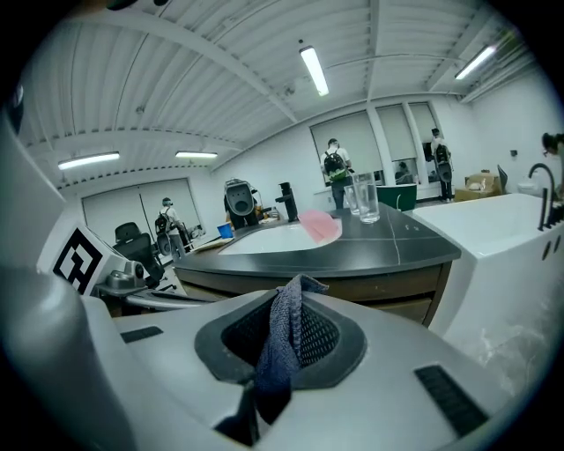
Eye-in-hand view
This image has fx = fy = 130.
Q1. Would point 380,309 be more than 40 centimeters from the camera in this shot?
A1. no

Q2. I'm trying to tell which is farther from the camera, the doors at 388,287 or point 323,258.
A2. Ranking the doors at 388,287 and point 323,258 by depth, the farther comes out as point 323,258.

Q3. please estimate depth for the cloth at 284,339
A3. The cloth at 284,339 is at a depth of 7.4 centimeters.

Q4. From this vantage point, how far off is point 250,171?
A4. The distance from the camera to point 250,171 is 408.4 centimeters.

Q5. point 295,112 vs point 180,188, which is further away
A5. In this photo, of point 295,112 and point 180,188, the more distant one is point 180,188.

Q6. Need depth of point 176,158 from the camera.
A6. The z-distance from the camera to point 176,158 is 308.8 centimeters.

